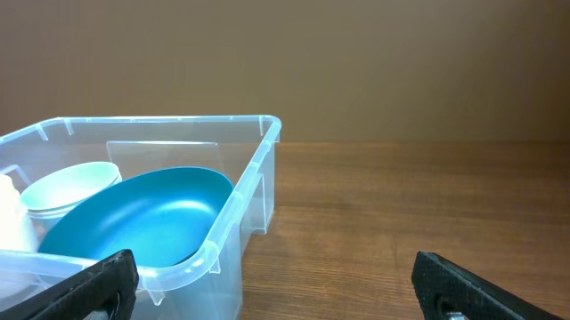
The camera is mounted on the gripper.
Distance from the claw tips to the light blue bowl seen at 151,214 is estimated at 340 mm.
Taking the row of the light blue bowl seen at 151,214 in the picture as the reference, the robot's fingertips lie below it.
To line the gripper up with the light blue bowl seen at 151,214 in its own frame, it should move 176 mm left and 156 mm down.
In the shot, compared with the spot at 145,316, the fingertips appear higher.
